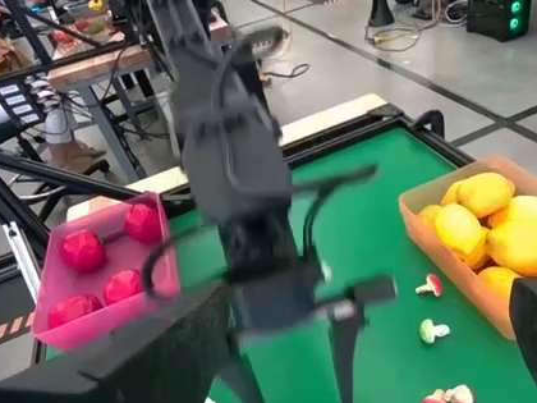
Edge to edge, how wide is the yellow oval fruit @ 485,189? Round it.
7cm
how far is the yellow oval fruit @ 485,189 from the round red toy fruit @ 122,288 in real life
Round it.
52cm
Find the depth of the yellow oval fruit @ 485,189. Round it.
55cm
